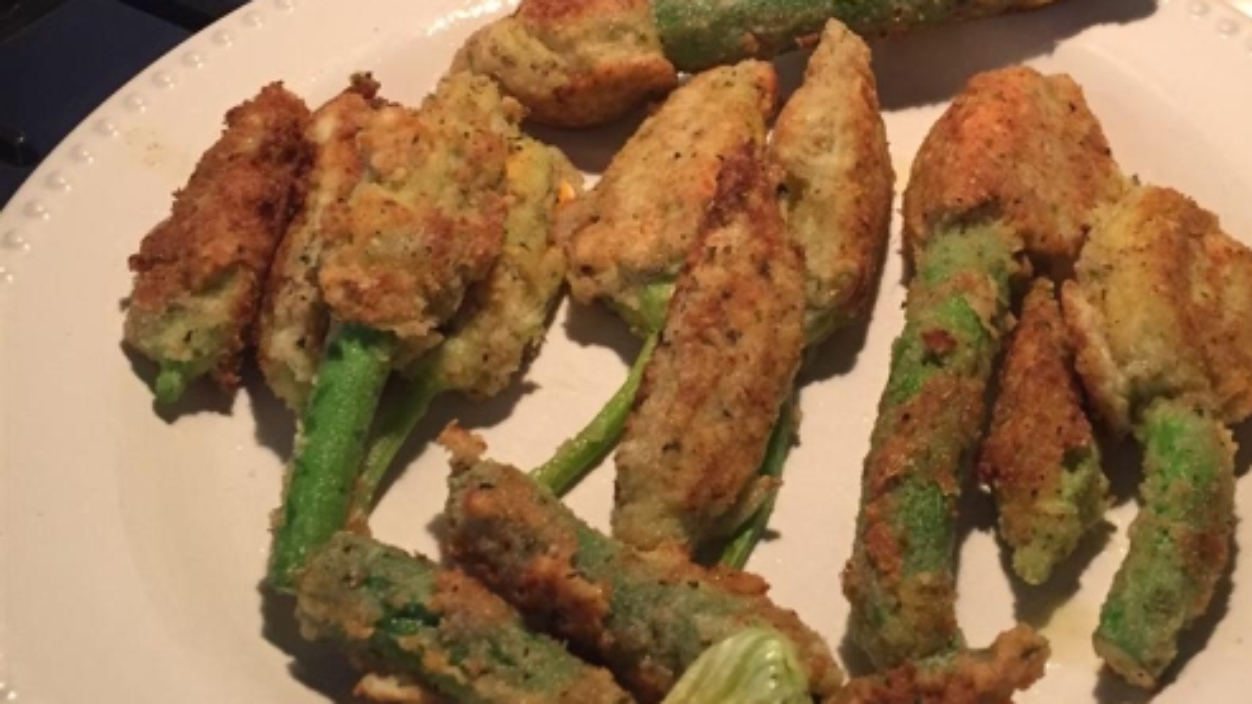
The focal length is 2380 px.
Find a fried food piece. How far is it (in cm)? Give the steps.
Position in the image: (961, 329)
Endpoints: (874, 664), (1032, 74)
Size in pixels = sqrt((1032 - 874)^2 + (664 - 74)^2) = 611 px
Physical size: about 11.0 cm
Distance from the camera = focal length * physical size / size in pixels = 2380 * 11.0 / 611 = 42.8 cm
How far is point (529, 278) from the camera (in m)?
0.45
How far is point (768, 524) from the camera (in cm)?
42.2
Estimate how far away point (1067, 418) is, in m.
0.41
